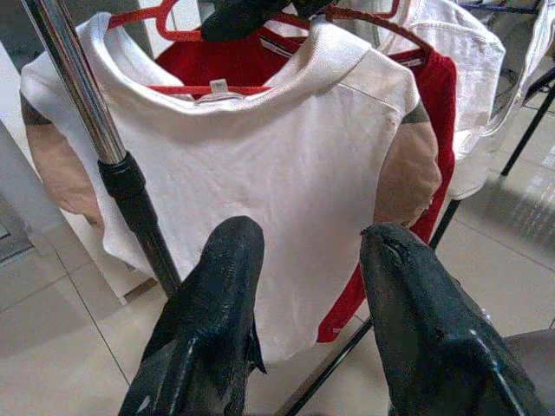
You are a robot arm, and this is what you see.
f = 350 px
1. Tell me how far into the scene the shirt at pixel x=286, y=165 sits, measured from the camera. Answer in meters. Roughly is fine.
0.36m
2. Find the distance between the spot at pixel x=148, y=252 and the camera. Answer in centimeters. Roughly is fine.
34cm
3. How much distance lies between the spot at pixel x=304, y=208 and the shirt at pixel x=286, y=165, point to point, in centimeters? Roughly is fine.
6cm
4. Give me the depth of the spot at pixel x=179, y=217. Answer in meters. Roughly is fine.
0.39m
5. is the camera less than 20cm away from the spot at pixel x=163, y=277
no
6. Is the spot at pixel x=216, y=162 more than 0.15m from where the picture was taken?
yes
